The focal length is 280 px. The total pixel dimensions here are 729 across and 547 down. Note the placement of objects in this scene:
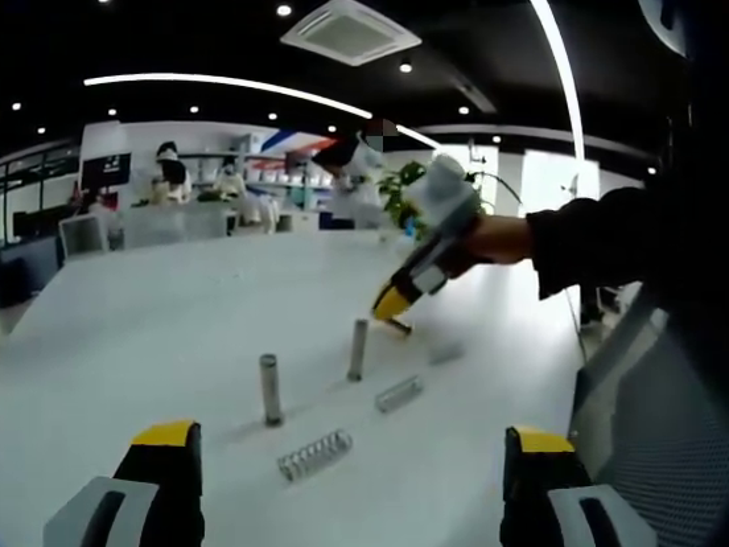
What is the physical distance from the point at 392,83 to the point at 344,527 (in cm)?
438.7

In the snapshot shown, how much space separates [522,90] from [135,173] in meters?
5.640

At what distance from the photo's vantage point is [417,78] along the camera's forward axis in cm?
312.3

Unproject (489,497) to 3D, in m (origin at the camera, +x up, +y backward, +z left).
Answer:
(-0.143, -0.124, -0.083)

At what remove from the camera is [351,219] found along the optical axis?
5.422ft

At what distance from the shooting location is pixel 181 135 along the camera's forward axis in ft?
11.287

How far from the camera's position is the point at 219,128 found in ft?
12.705

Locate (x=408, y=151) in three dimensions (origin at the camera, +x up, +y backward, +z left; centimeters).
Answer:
(249.0, -525.0, -89.4)

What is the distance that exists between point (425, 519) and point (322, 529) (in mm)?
60

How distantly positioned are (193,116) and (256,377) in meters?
4.967

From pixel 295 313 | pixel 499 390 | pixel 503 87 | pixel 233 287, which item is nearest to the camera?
pixel 499 390

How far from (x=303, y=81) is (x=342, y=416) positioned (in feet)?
14.315

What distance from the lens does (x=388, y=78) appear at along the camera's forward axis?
3.222 m

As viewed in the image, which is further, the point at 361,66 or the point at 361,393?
the point at 361,66

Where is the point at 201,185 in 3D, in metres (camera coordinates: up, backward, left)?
(1.508, -3.897, 2.665)

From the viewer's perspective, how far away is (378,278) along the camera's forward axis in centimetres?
61.9

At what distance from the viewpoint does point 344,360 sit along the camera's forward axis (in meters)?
0.283

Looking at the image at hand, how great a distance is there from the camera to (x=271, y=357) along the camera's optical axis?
0.560 ft

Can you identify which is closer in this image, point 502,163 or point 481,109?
point 481,109

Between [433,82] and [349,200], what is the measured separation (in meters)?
2.934

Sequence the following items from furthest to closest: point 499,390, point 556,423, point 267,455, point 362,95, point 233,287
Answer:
1. point 362,95
2. point 233,287
3. point 499,390
4. point 556,423
5. point 267,455

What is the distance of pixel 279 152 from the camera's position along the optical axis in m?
4.664

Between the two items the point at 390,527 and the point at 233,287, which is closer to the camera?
the point at 390,527
